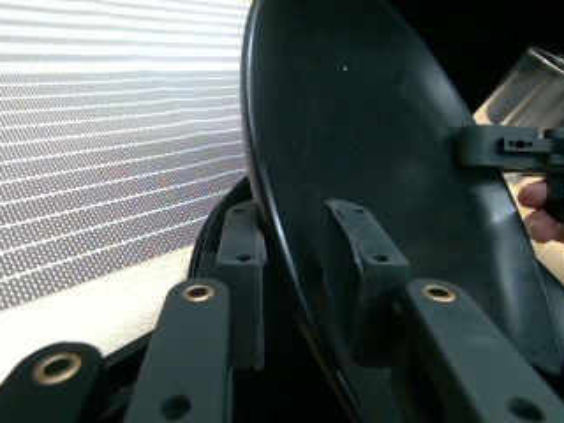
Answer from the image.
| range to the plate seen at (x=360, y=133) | 0.180 m |
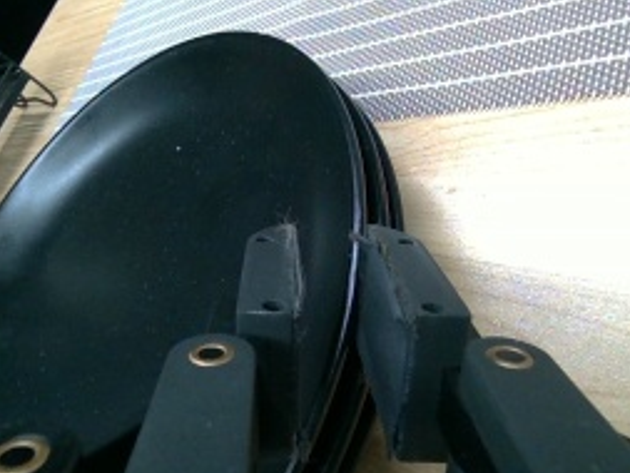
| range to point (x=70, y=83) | 0.406 m |
